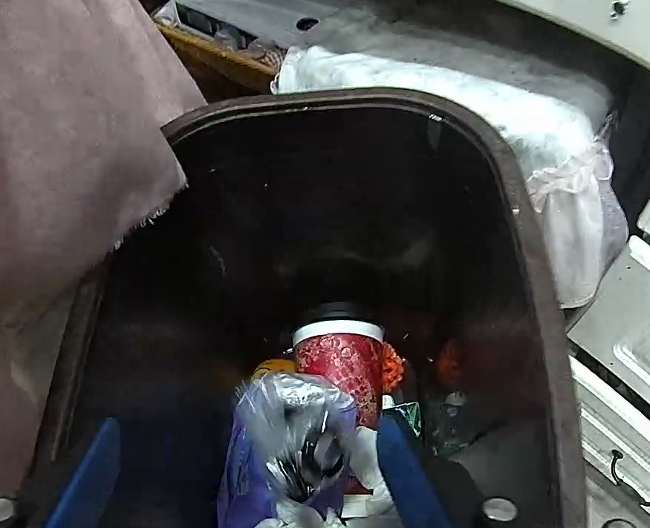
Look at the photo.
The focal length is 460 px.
Q: Does the red cup at 342,364 lie beyond 20 centimeters of the camera? (Y/N)
Answer 'can't see it' if you can't see it.
A: Y
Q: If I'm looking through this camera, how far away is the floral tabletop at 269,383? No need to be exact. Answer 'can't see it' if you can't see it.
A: can't see it
Q: Point to the dark bin. Answer 'can't see it' if you can't see it.
A: 539,286
Q: Depth estimate for the plastic bag at 287,486, please. No need to be exact. Answer 'can't see it' if you can't see it.
A: about 31 centimeters
